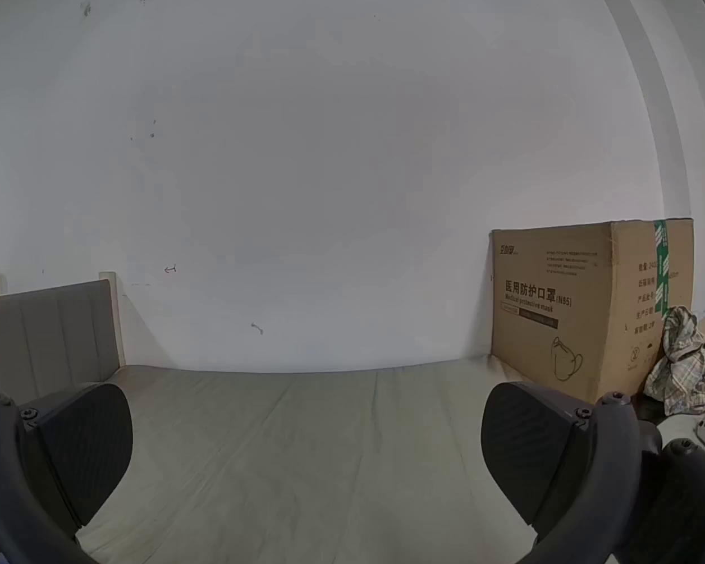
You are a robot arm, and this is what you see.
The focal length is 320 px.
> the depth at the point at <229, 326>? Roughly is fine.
Somewhere near 113 centimetres.
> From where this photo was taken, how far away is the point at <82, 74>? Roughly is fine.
90 centimetres.
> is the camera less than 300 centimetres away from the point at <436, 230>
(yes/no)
yes
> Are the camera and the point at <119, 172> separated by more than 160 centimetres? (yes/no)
no
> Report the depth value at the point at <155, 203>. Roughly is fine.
Approximately 104 centimetres.
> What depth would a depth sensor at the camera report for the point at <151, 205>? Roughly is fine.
Depth: 104 centimetres.
